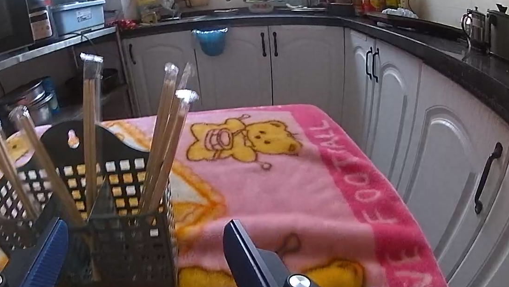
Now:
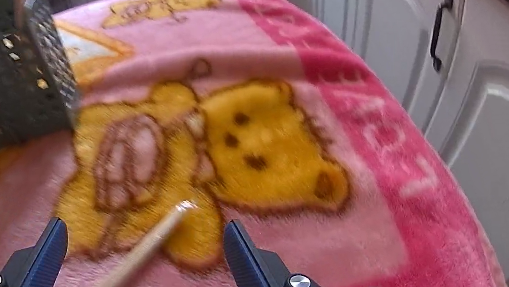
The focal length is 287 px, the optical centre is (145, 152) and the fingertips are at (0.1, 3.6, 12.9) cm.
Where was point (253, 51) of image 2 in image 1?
[337, 228]
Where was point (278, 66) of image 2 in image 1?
[356, 245]
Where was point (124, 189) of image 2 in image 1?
out of view
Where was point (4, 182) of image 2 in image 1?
out of view
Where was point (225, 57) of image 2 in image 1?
[314, 234]
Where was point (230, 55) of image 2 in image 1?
[318, 232]
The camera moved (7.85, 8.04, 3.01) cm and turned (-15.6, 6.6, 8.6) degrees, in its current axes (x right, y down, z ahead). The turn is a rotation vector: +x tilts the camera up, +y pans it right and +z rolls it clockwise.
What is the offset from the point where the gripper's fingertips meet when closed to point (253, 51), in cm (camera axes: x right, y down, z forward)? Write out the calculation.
In image 1: (337, 228)
Lens distortion: too large to triangulate
Depth by eye ≈ 25.9 cm
Right of the camera ≈ 10.8 cm
Down from the camera ≈ -10.1 cm
Offset = (right, down, depth) - fingertips = (10.8, -10.1, 25.9) - (0.1, 3.6, 12.9) = (10.7, -13.7, 13.0) cm
Would closing now pinch that exact spot? no
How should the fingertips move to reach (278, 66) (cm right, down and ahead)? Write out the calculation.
In image 1: (356, 245)
Lens distortion: too large to triangulate
Depth by eye ≈ 24.4 cm
Right of the camera ≈ 12.7 cm
Down from the camera ≈ -8.3 cm
Offset = (right, down, depth) - fingertips = (12.7, -8.3, 24.4) - (0.1, 3.6, 12.9) = (12.6, -11.9, 11.5) cm
Would closing now pinch that exact spot? no
